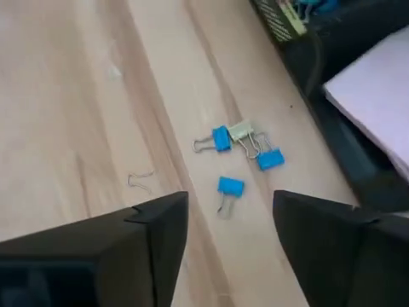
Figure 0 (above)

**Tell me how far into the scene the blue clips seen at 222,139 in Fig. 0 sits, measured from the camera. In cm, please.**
18.0

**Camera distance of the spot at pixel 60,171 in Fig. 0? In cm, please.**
19.5

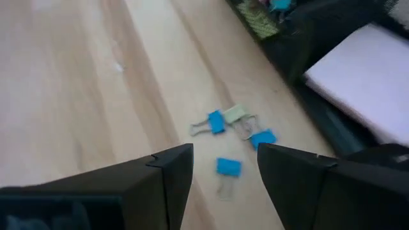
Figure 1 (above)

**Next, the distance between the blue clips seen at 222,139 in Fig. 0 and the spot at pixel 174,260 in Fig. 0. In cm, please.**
10.9

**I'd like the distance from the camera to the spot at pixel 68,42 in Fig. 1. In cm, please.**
19.3

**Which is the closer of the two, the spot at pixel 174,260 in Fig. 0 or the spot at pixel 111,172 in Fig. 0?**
spot at pixel 174,260 in Fig. 0

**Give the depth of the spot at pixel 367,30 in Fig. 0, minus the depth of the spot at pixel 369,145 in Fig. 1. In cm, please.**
3.2

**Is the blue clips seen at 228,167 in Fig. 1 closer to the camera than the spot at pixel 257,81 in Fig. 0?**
yes

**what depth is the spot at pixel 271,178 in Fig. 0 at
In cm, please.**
17.2

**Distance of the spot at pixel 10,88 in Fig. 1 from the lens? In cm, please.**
17.7

